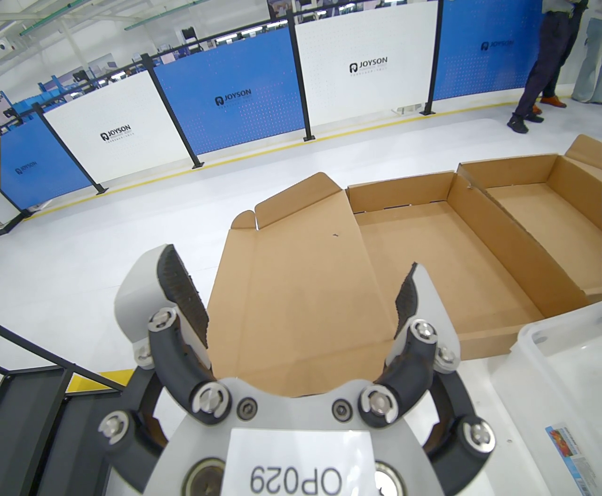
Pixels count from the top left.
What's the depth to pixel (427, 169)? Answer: 174.0 cm
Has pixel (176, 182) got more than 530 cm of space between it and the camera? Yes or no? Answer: No
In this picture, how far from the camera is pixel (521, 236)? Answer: 28.7 cm
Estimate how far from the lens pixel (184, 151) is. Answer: 277.9 cm
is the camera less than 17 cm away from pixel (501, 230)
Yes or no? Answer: No
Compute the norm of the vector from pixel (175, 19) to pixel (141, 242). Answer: 311.1 cm
